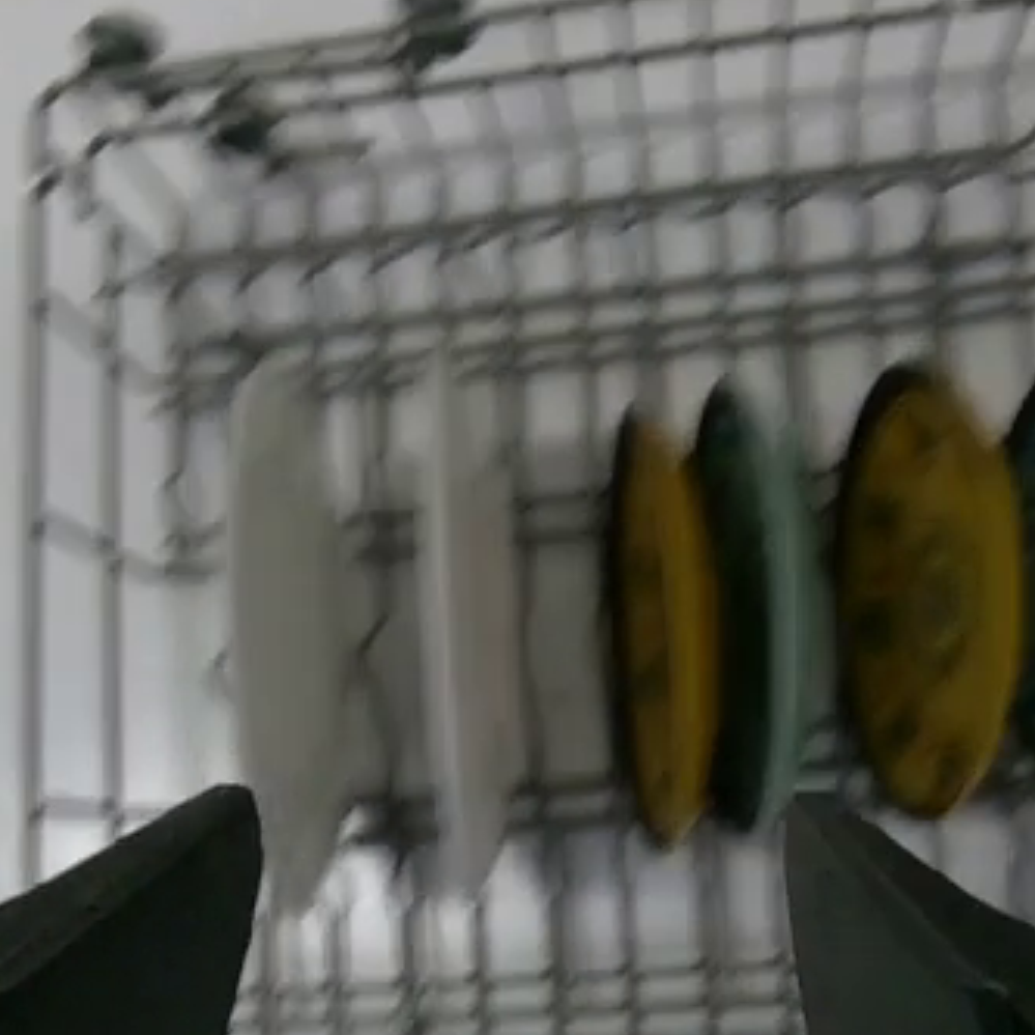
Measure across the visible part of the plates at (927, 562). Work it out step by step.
Real size ≈ 14.2 cm
Edge pixels: (927, 368), (927, 818)
Apparent size = 818 − 368 = 450 px
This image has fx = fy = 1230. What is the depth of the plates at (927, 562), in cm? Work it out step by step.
Depth = focal length × real size ÷ apparent size = 1230 × 14.2 ÷ 450 = 38.8 cm
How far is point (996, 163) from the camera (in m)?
0.481
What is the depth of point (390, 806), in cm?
47.8
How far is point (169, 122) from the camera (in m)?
0.527
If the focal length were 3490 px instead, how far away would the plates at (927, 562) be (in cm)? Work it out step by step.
Depth = focal length × real size ÷ apparent size = 3490 × 14.2 ÷ 450 = 110.1 cm
